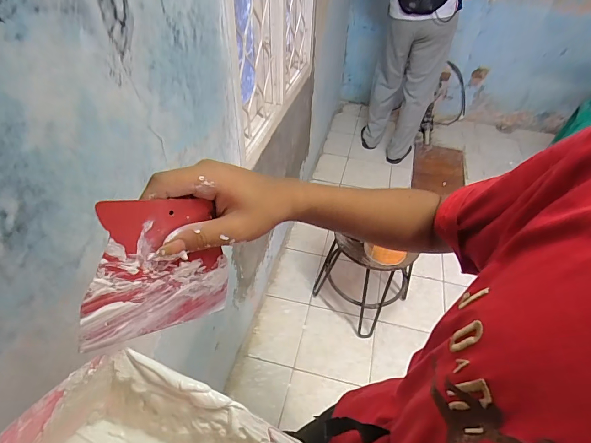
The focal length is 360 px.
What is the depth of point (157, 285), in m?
0.283
